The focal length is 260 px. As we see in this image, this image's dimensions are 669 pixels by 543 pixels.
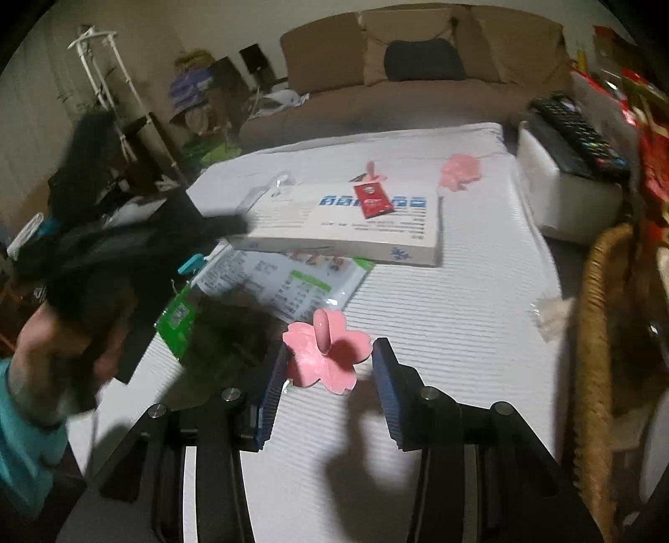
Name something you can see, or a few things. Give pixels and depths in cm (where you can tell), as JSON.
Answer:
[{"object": "remote", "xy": [577, 138]}, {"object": "teal clip", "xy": [190, 263], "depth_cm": 33.1}, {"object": "pink flower-shaped hook", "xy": [328, 351], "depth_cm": 12.4}, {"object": "white table", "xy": [439, 318], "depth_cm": 21.1}, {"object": "wicker basket", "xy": [594, 334]}]

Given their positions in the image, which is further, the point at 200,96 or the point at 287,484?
the point at 200,96

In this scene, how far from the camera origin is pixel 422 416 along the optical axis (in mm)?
65

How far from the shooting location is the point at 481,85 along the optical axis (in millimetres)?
739

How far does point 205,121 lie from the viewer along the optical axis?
57.70 inches

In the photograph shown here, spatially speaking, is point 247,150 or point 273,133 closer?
point 273,133

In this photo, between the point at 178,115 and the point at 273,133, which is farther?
the point at 178,115

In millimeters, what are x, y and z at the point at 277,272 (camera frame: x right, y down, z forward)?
(-59, -5, 296)

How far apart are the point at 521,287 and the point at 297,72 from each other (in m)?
1.74

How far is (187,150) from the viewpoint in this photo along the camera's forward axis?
5.181ft

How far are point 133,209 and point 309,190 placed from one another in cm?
40.2

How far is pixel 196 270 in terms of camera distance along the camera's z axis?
0.34m

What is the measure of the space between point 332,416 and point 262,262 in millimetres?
202

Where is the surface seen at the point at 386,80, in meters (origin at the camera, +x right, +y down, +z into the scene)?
(0.299, -1.014, 1.012)

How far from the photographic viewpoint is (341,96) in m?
0.98

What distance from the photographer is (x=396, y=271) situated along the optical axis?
0.26 m

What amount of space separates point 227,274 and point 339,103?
0.98 meters

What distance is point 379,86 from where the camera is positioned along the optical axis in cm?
95.5
